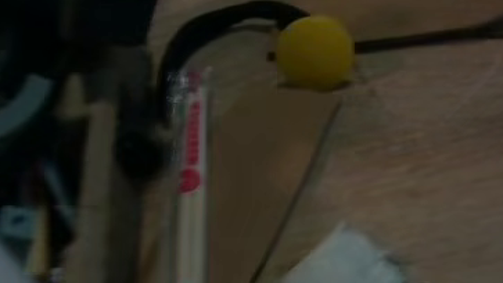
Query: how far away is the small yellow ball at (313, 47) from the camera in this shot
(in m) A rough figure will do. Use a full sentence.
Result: Seen from the camera, the small yellow ball at (313, 47) lies at a depth of 0.24 m.
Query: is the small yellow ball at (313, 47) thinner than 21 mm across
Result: No.
